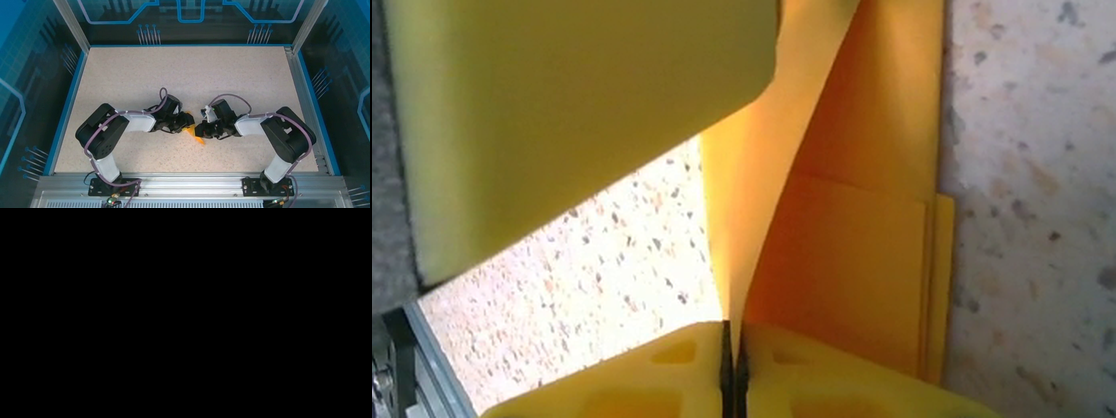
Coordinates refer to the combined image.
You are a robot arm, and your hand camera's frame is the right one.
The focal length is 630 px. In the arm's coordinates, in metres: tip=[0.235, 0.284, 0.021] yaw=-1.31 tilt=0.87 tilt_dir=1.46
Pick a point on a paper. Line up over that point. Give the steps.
Paper: at (851, 259)
Spot straight below the gripper: (803, 320)
Gap right in the image ≈ 0.014 m
Gap up in the image ≈ 0.016 m
Image right, in the arm's axes = (cos(yaw), sin(yaw)) = (cos(-1.31), sin(-1.31)) = (0.258, -0.966)
Image up, in the arm's axes = (-sin(yaw), cos(yaw)) = (0.966, 0.258)
Move = gap right × image right + gap up × image up = 0.014 × (0.258, -0.966) + 0.016 × (0.966, 0.258) = (0.019, -0.009) m
Target = tip + move = (0.235, 0.284) + (0.019, -0.009) = (0.254, 0.275) m
Length of the move = √(0.019² + (-0.009)²) = 0.021 m
Already lined up (within 0.02 m)? 0.021 ≥ 0.02, so no
